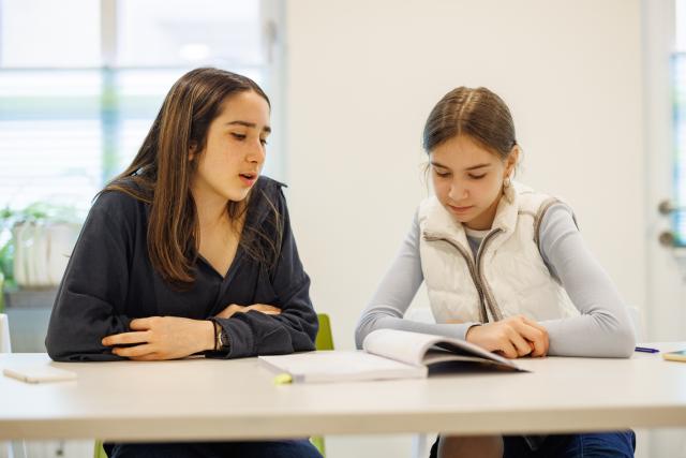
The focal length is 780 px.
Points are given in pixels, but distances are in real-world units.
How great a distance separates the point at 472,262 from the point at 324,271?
4.84ft

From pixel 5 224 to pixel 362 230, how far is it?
4.86 feet

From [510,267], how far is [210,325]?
2.22ft

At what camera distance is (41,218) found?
3227 mm

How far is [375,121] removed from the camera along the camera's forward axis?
10.4 feet

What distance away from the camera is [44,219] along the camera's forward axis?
322 cm

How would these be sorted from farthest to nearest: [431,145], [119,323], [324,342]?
[324,342], [431,145], [119,323]

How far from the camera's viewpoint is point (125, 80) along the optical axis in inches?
131

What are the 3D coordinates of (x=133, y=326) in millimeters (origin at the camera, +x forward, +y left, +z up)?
(1437, 384, -179)

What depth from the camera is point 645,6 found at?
3186mm

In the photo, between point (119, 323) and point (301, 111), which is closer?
point (119, 323)

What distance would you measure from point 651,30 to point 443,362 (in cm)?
243

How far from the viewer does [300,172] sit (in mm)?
3174

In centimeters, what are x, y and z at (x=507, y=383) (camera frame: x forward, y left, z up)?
(108, -23, -21)

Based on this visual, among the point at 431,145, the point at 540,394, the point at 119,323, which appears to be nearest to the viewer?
the point at 540,394

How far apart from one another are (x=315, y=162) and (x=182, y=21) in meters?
0.89

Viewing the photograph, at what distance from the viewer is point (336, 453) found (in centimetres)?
315

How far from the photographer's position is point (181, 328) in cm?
142

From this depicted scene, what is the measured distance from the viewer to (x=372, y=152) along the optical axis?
3.18 metres

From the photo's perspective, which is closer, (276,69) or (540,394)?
(540,394)

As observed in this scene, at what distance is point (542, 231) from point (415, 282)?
1.09ft

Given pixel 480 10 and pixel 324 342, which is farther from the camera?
pixel 480 10

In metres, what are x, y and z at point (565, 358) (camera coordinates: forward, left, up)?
(1.41, -0.40, -0.23)
